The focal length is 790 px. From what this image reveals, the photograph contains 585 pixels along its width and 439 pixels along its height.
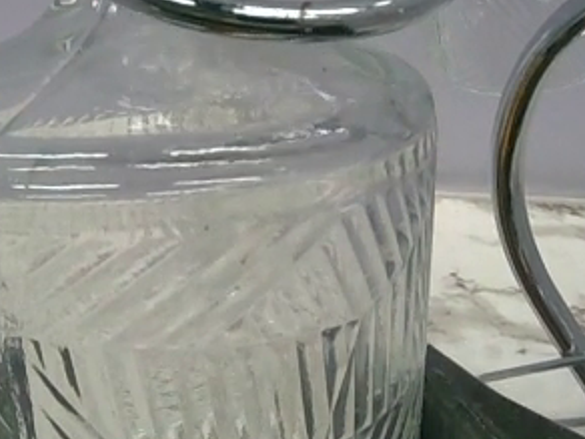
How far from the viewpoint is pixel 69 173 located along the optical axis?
0.259ft

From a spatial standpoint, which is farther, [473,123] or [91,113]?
[473,123]

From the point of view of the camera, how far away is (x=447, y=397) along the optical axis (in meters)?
0.111

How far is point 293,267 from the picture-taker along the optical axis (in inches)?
3.30

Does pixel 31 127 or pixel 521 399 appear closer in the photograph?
pixel 31 127

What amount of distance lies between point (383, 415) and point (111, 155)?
4.7 centimetres

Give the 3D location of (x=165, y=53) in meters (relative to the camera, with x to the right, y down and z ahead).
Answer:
(-0.015, -0.019, 0.089)

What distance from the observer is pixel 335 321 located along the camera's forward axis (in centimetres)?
8.9

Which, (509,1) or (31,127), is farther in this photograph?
(509,1)

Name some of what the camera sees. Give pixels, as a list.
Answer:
- ribbed clear wine glass (157,405)

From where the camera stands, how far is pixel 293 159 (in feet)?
0.268

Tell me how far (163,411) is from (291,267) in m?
0.021

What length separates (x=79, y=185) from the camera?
0.078 meters

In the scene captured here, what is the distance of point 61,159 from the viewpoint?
3.16 inches

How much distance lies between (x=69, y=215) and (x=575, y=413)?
0.409 meters

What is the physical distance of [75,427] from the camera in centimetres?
8.4

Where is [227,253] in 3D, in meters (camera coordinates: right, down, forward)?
(-0.007, 0.004, 0.081)
